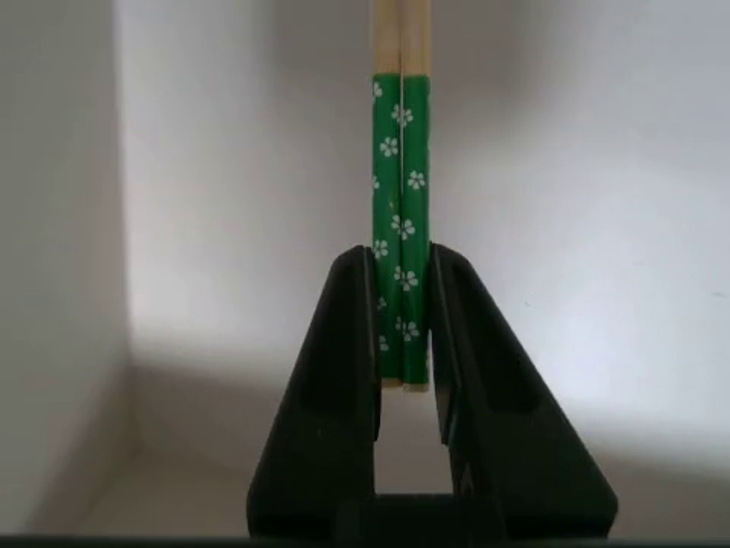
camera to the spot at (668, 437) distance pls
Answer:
22.5 cm
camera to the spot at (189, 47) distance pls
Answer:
19.0 cm
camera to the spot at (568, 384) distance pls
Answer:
22.0 cm
